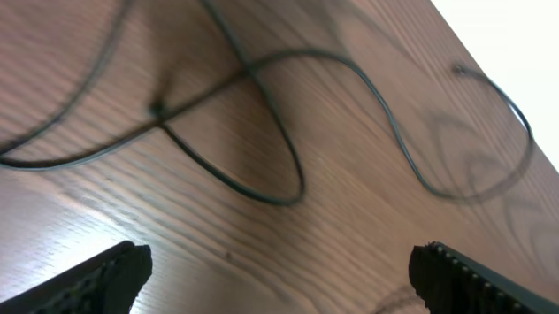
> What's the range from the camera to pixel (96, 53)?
200 mm
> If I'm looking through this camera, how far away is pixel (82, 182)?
205 mm
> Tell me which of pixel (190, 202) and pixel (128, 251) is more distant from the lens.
pixel (190, 202)
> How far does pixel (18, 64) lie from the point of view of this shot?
185 mm
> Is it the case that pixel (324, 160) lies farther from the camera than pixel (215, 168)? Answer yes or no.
yes
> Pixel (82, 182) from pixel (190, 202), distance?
77 mm
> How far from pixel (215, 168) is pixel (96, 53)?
118 mm
